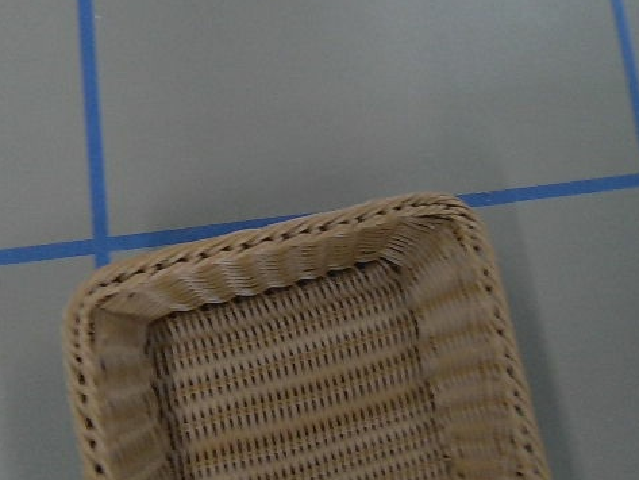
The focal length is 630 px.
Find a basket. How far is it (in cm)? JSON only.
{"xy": [316, 369], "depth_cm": 40.6}
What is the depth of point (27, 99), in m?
0.419
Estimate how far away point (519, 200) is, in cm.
48.2
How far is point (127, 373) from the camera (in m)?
0.367
